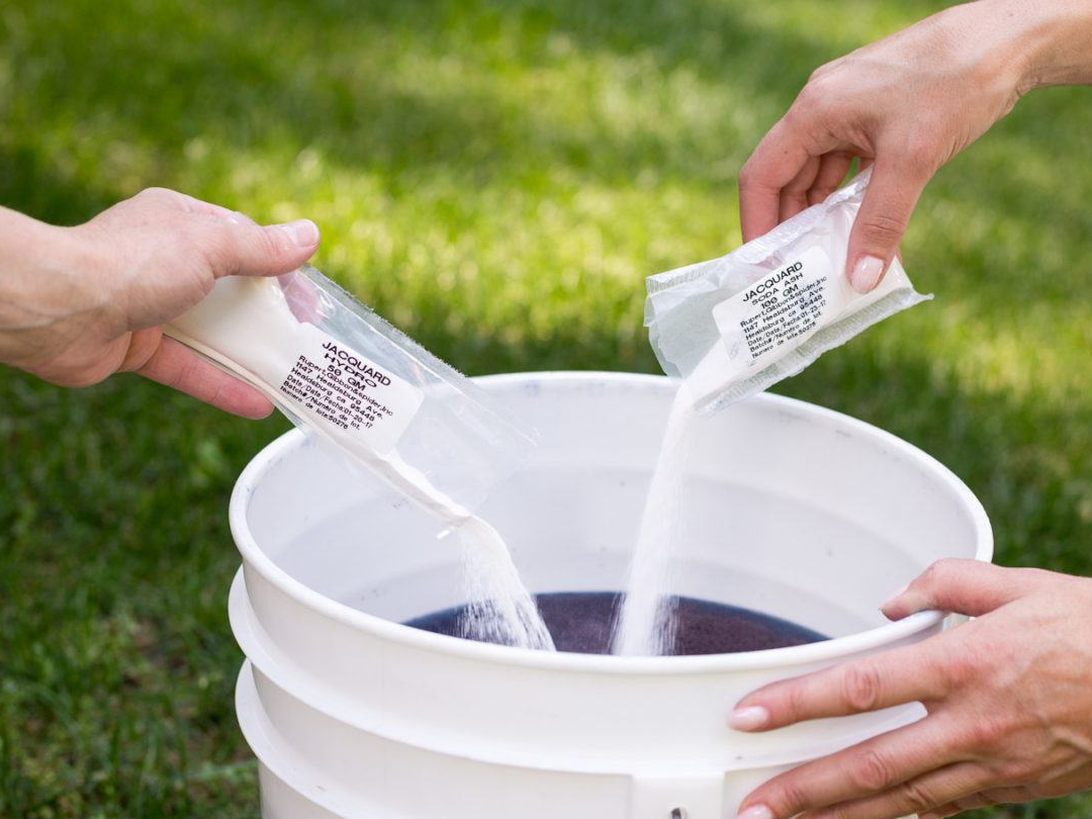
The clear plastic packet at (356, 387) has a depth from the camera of 895 millimetres.
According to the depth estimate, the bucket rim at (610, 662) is 775 millimetres from the camera.
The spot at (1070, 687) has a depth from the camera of 812 millimetres.
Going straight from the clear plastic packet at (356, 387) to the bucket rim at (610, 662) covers 190 millimetres.
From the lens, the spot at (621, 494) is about 1070 millimetres away.
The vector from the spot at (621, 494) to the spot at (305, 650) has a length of 276 millimetres.
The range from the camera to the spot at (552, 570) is 1110 millimetres.
